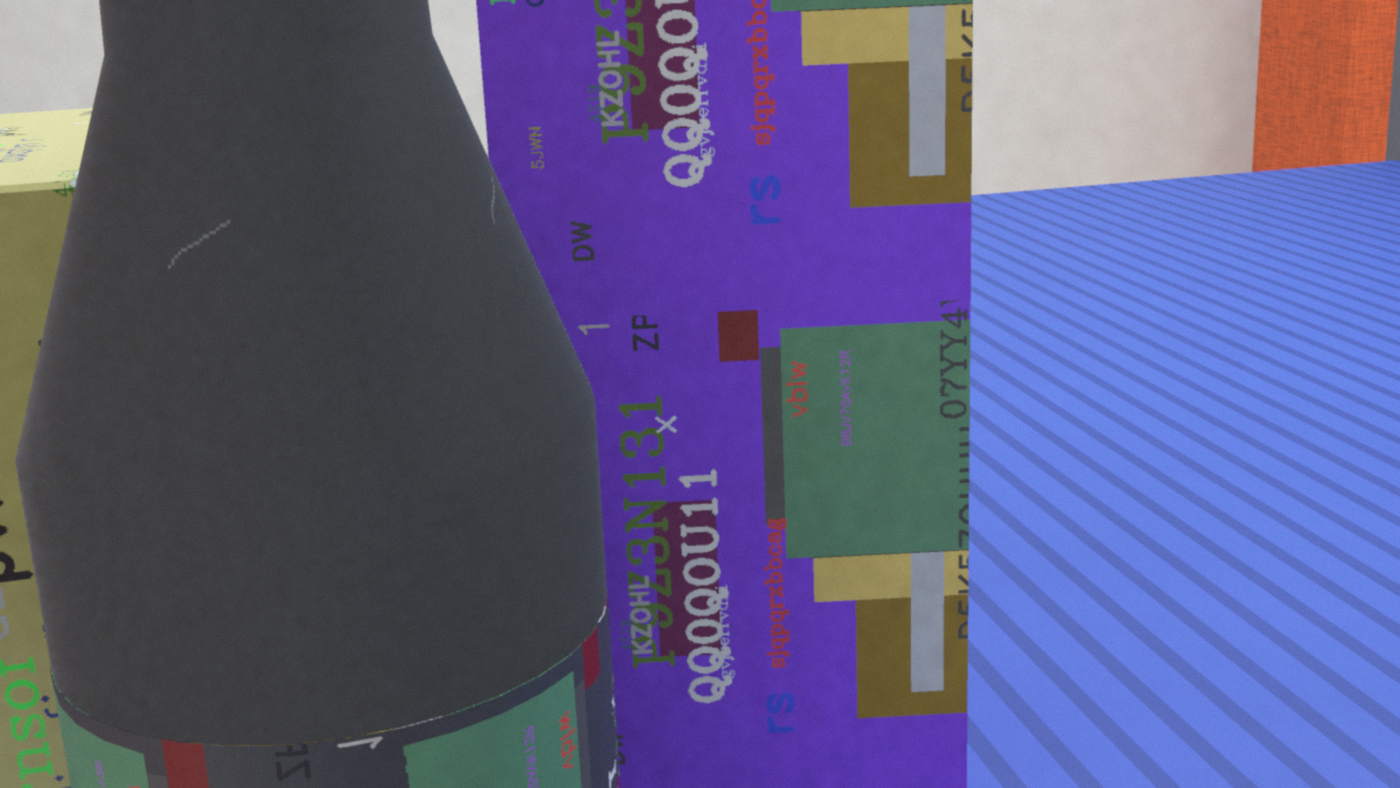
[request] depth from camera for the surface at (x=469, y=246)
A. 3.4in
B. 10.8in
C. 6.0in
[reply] C. 6.0in
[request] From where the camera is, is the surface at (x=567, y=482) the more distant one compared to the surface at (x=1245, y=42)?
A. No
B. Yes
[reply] A. No
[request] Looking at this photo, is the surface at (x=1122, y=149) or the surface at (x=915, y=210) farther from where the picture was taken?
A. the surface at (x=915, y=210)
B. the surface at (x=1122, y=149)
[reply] B. the surface at (x=1122, y=149)
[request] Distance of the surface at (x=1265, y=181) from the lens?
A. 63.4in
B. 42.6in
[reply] B. 42.6in
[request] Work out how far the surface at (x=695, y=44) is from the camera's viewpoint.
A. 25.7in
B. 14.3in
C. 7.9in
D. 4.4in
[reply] C. 7.9in
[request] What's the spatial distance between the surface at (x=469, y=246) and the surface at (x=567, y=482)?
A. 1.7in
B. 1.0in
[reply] B. 1.0in
